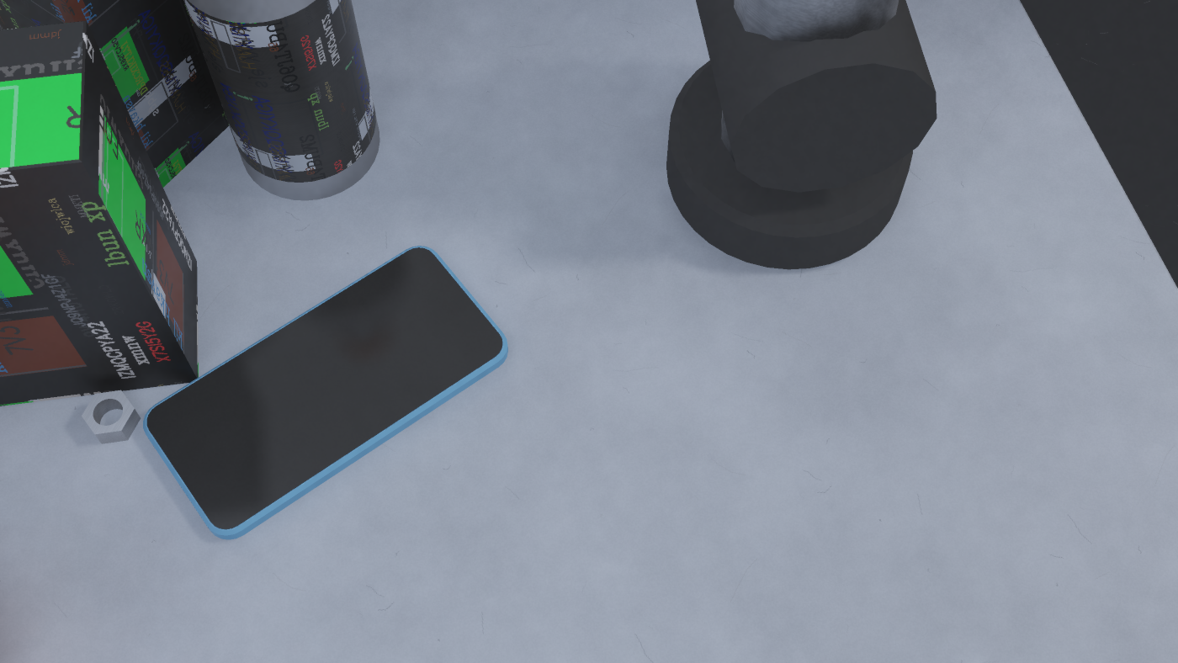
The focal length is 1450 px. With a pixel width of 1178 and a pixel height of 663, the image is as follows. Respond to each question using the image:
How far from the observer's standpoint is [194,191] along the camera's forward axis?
0.68 metres

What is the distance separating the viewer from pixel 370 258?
66.2cm

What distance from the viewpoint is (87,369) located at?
0.61m

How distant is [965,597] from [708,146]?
0.22 metres

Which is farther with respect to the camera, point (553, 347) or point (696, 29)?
point (696, 29)

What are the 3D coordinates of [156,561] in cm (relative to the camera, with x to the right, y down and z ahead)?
(-17.7, 9.4, 59.3)

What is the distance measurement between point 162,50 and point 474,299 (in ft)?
0.56

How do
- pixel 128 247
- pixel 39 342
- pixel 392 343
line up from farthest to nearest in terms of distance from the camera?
pixel 392 343 > pixel 39 342 > pixel 128 247

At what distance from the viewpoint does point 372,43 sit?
722mm

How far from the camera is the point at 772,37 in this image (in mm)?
558

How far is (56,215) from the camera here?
51.1cm

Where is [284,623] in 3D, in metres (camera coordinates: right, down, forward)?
(-0.122, 0.117, 0.581)

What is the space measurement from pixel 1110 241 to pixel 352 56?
0.35 metres

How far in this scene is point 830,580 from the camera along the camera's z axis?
0.59 meters

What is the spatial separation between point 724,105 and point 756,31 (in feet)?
0.11

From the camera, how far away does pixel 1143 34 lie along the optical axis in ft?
5.83

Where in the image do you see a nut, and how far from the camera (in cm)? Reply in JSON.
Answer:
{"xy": [105, 405], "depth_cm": 62.1}

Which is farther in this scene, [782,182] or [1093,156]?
[1093,156]
